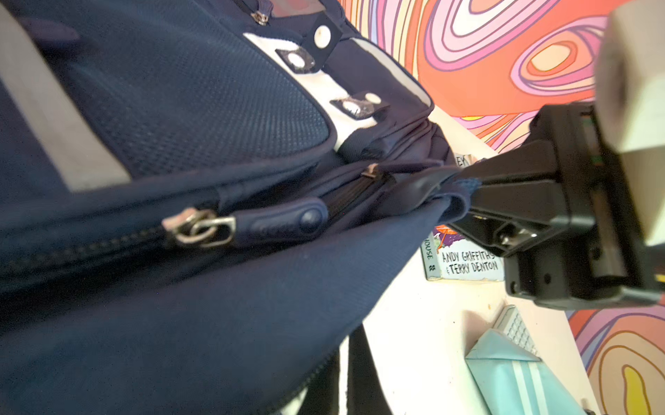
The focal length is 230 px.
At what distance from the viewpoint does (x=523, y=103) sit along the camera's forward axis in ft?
1.775

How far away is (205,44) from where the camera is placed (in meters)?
0.116

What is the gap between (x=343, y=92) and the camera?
0.673 ft

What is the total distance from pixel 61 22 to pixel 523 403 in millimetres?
426

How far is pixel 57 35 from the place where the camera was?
0.073 meters

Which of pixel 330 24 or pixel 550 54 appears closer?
pixel 330 24

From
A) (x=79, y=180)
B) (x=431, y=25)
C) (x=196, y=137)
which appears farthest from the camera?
(x=431, y=25)

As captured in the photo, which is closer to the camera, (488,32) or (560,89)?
(488,32)

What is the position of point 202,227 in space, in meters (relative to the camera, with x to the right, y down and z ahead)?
(-0.034, 0.005, 0.062)

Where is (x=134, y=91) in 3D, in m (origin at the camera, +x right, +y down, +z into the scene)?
(-0.063, -0.035, 0.074)

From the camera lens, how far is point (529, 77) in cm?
49.1

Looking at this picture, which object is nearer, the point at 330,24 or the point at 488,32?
the point at 330,24

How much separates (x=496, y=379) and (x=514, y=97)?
1.794 feet

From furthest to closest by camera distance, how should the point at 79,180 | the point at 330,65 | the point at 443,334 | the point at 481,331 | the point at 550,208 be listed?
the point at 481,331
the point at 443,334
the point at 330,65
the point at 550,208
the point at 79,180

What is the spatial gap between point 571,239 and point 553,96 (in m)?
0.604

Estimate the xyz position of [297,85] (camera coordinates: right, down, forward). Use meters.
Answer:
(-0.022, -0.072, 0.146)

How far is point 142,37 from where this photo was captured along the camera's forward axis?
0.306 ft

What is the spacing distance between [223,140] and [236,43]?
92 mm

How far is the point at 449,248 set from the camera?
301mm

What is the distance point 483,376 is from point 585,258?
21.9 cm

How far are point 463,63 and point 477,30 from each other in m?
0.058

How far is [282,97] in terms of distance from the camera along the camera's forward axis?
0.128 metres

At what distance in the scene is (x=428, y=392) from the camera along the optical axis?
23.3 cm
